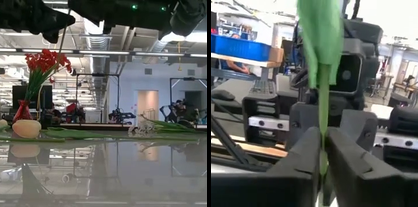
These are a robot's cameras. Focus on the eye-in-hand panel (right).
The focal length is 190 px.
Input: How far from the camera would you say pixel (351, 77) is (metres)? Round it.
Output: 0.2
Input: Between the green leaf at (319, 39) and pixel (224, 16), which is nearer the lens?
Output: green leaf at (319, 39)
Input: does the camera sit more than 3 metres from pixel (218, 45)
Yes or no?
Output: No.
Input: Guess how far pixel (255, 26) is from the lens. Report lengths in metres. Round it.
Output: 4.0
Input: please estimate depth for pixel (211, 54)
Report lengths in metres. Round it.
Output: 2.0
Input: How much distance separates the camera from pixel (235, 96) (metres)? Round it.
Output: 0.9
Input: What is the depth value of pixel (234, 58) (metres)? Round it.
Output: 2.0
